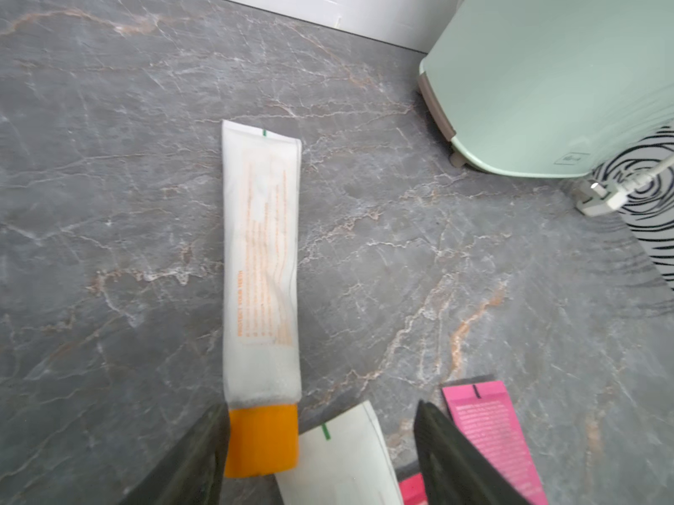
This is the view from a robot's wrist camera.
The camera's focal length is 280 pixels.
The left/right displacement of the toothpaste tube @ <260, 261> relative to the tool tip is 2.8 centimeters left.
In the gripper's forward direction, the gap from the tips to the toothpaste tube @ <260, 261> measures 5.3 centimeters.
